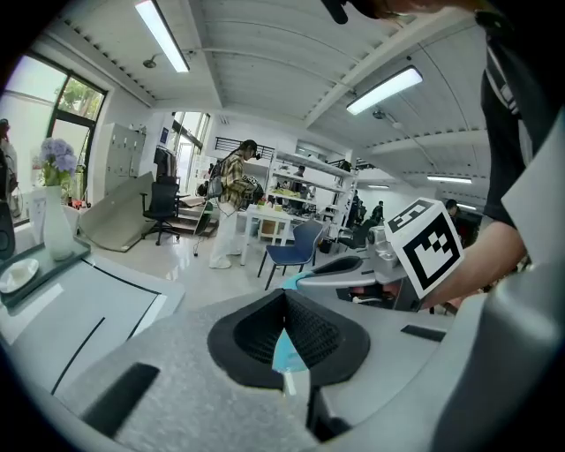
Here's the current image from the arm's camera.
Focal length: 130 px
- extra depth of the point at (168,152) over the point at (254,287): 1.39 m
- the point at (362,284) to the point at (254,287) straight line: 1.50 m
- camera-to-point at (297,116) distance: 2.56 m
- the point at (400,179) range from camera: 3.77 m
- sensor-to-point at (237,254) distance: 2.02 m
